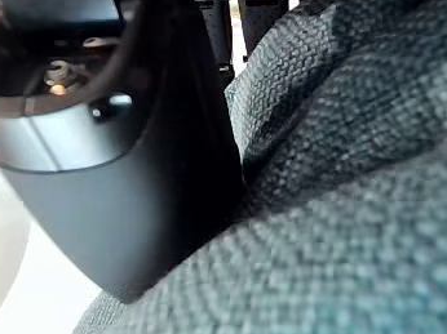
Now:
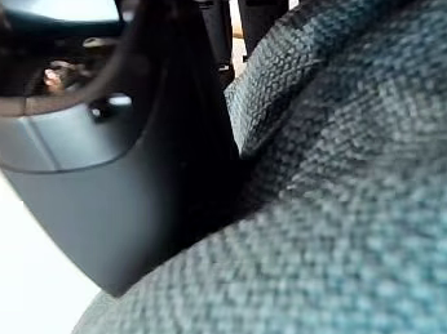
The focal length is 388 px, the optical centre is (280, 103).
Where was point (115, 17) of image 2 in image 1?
moved
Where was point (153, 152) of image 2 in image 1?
on the gripper
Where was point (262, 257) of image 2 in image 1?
moved
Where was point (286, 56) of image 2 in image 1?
moved
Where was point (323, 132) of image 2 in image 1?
moved
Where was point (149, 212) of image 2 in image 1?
on the gripper
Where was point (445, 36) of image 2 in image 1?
moved
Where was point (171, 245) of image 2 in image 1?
on the gripper
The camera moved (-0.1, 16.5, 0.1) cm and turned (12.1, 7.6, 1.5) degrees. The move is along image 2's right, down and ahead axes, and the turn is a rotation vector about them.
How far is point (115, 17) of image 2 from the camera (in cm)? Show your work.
Same point in image 1: it moved, so can't triangulate
Estimated depth ≈ 5.6 cm
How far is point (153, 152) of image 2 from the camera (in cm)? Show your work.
Same point in image 1: it moves with the camera, so can't triangulate
Estimated depth ≈ 5.8 cm
